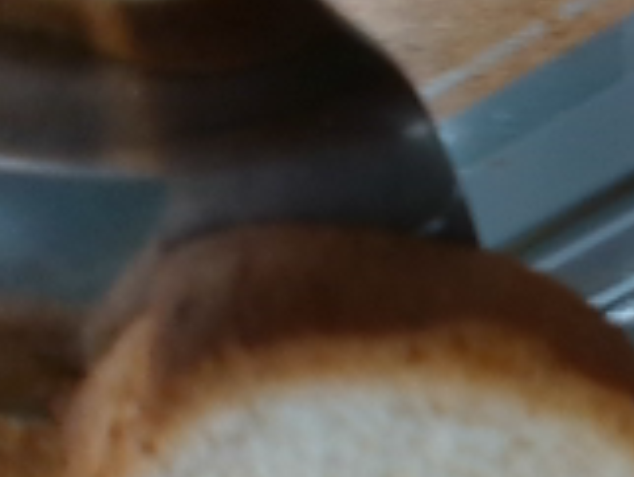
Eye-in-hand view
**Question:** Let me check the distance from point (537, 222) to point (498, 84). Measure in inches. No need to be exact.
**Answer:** 1 in.

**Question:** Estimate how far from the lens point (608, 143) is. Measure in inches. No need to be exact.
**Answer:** 7 in.

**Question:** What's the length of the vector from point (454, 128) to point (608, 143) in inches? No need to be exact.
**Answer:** 1 in.

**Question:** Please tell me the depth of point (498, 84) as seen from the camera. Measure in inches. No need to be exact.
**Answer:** 7 in.

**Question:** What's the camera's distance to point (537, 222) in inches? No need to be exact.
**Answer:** 7 in.

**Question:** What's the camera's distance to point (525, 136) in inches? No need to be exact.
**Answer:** 7 in.

